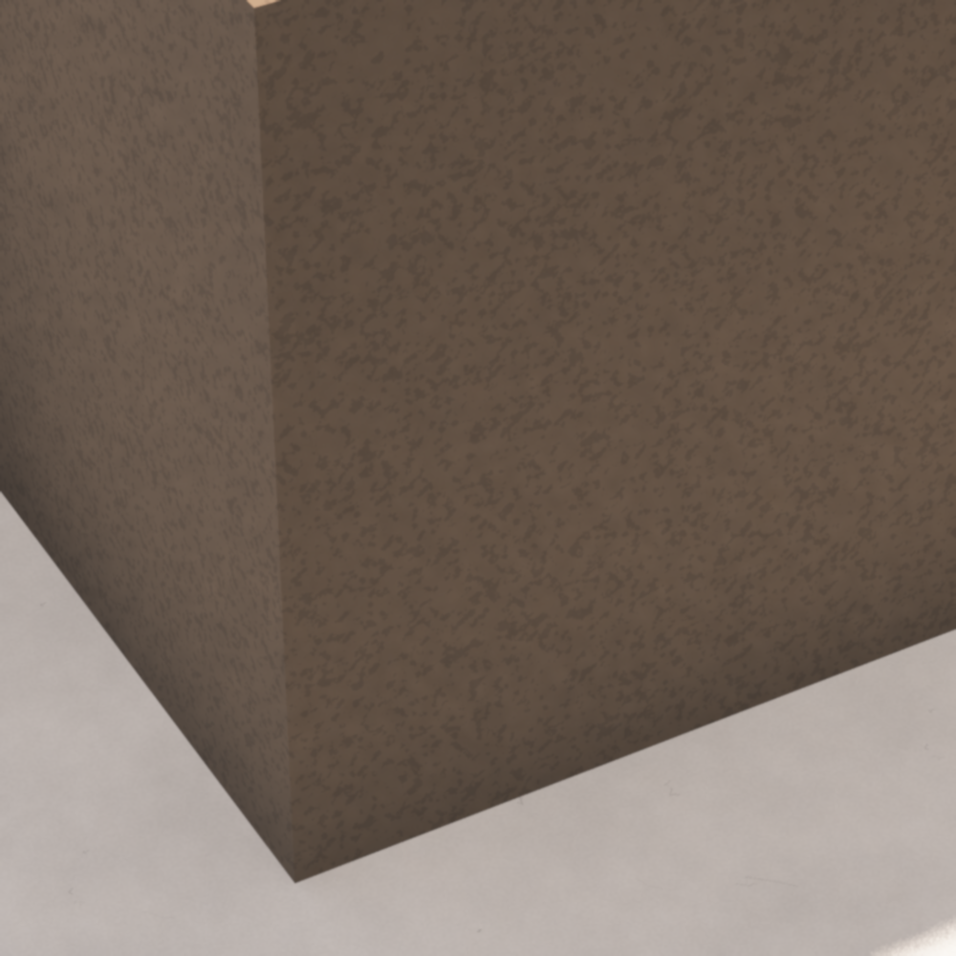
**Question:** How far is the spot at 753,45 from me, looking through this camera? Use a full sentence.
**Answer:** In this image, the depth of the spot at 753,45 is roughly 0.77 meters.

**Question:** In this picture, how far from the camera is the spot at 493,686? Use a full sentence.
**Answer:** The spot at 493,686 appears at a camera distance of 0.83 meters.

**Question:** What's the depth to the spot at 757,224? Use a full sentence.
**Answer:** The distance between the lens and the spot at 757,224 is 0.80 meters.

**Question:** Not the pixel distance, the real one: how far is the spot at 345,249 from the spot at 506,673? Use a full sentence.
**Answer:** Measured in 3D, the distance from the spot at 345,249 to the spot at 506,673 is 0.13 meters.

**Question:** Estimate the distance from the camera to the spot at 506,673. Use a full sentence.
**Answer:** The spot at 506,673 appears at a camera distance of 0.83 meters.

